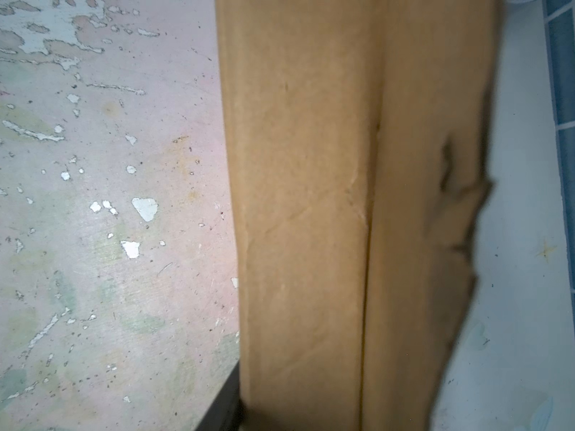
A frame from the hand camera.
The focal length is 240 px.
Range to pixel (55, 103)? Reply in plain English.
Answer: Pixel (55, 103) lies at roughly 0.207m from the camera.
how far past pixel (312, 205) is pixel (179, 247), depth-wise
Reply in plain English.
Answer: The extra depth of pixel (179, 247) over pixel (312, 205) is 0.162m.
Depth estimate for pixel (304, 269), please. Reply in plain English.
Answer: Pixel (304, 269) appears at a camera distance of 0.063m.
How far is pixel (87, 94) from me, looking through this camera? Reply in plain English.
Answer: The distance from the camera to pixel (87, 94) is 0.209m.
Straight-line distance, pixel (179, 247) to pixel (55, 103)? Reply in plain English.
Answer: In the real scene, pixel (179, 247) and pixel (55, 103) are separated by 0.140m, point to point.
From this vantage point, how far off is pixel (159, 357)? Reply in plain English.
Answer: The distance from the camera to pixel (159, 357) comes out to 0.226m.
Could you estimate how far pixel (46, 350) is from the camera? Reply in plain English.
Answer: From the lens, pixel (46, 350) is about 0.212m away.
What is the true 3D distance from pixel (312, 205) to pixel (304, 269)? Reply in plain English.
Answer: From pixel (312, 205) to pixel (304, 269) it is 0.016m.
